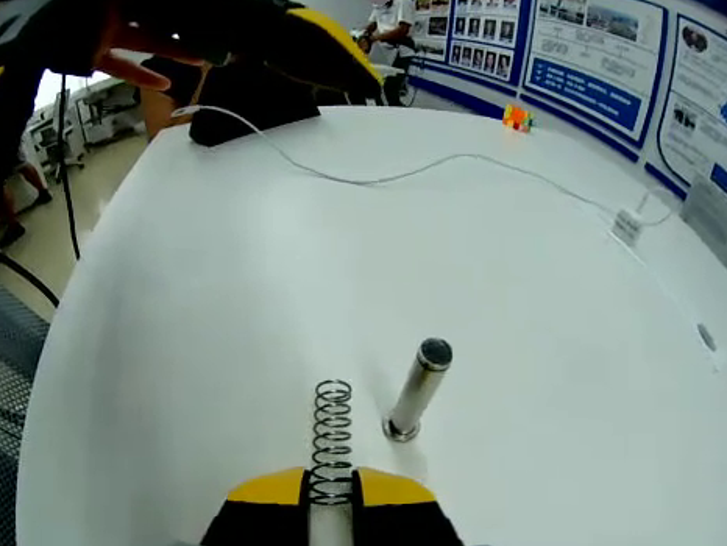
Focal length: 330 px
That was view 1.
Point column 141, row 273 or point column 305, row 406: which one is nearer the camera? point column 305, row 406
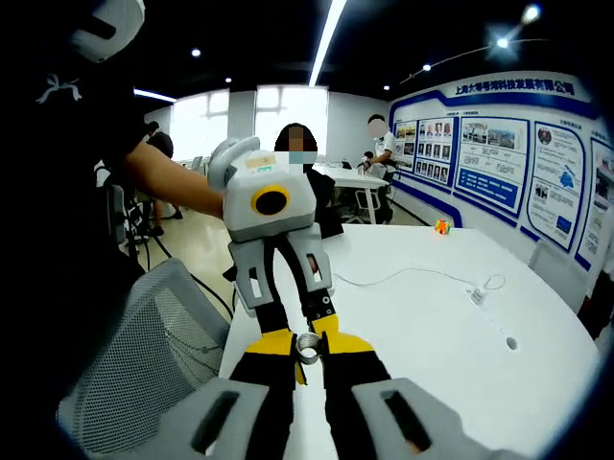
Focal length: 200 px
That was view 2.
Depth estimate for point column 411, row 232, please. approximately 31.2 in
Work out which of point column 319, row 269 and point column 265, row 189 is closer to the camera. point column 265, row 189
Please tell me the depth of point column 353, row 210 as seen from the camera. approximately 104.7 in
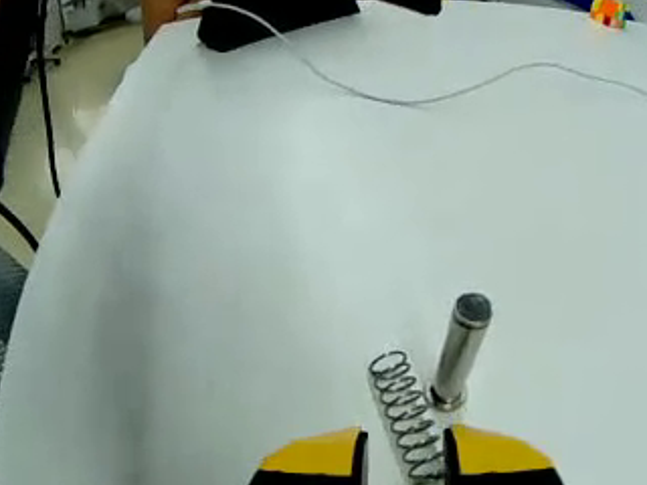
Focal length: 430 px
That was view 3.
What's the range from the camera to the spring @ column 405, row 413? approximately 5.8 in
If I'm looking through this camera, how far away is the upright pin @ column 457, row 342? approximately 4.6 in
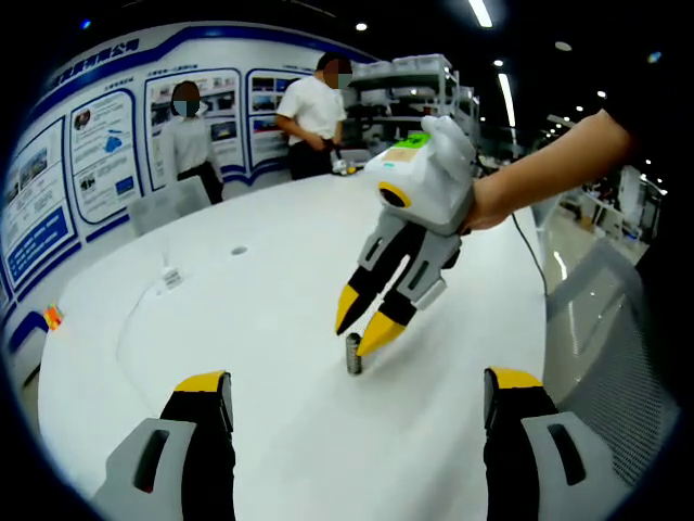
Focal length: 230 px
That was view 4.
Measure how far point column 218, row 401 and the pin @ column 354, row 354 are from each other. approximately 6.1 in
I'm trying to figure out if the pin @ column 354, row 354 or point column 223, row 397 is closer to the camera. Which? point column 223, row 397
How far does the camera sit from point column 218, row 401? approximately 2.6 in
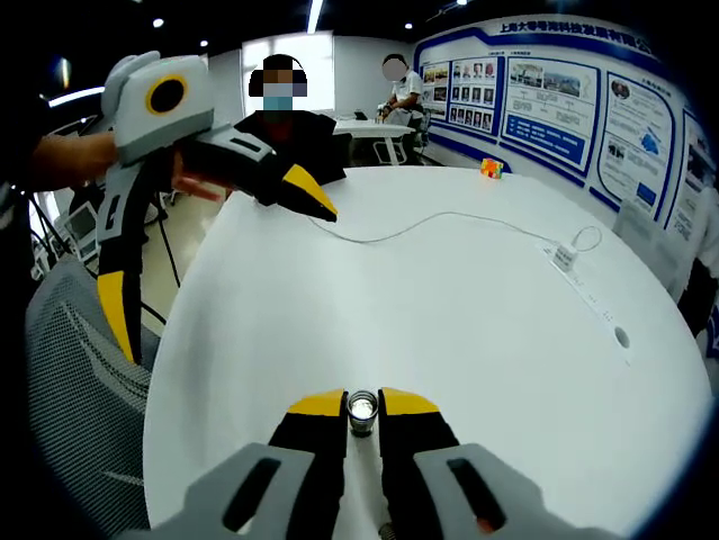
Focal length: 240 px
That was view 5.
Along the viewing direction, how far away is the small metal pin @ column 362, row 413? approximately 4.2 in
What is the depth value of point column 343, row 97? approximately 137.7 in
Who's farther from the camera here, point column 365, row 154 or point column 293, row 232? point column 365, row 154
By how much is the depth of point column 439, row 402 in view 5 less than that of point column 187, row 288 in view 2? 4.6 in
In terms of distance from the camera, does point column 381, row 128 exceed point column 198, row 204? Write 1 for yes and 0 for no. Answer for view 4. 1
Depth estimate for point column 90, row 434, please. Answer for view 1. approximately 4.1 in
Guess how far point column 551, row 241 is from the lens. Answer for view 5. approximately 14.1 in
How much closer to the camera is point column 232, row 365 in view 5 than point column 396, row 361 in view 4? 2.3 in
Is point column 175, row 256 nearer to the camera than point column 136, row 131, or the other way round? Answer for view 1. point column 175, row 256
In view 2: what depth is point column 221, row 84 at approximately 138.2 in
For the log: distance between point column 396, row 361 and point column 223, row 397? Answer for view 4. approximately 8.0 in
